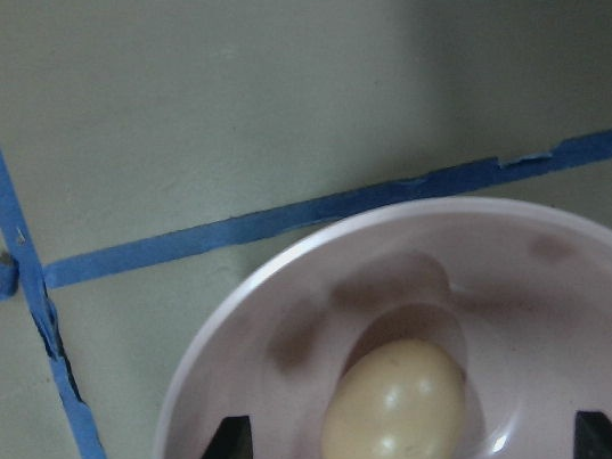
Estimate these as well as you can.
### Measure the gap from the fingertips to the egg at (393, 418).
Approximately 0.6 cm.

